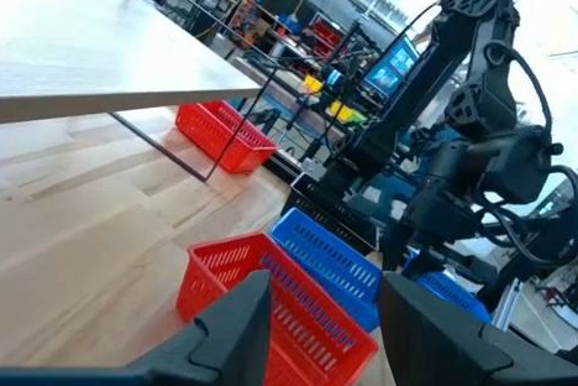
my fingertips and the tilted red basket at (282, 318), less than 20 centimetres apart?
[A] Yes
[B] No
[B] No
